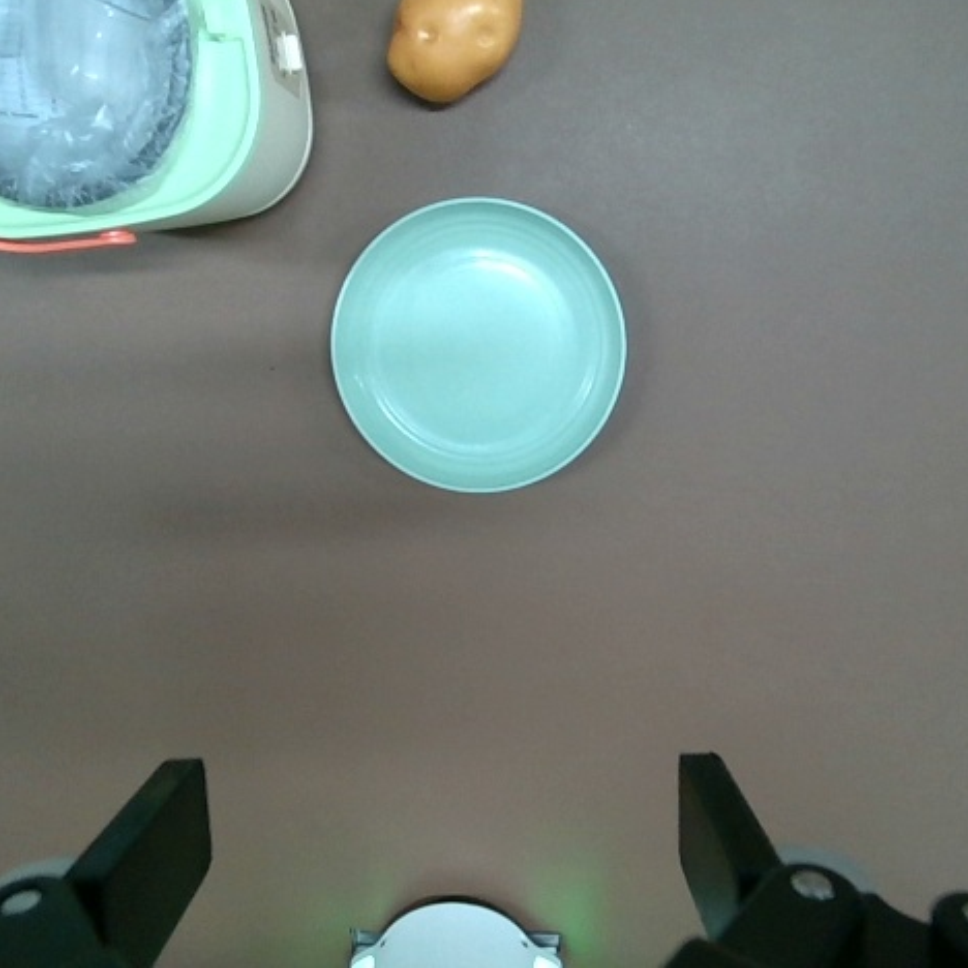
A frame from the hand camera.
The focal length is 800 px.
How broad is the plate @ (476,327)? -> Approx. 7.8 inches
Which one is deeper in the image, the small orange-brown potato @ (458,21) or the plate @ (476,327)? -> The plate
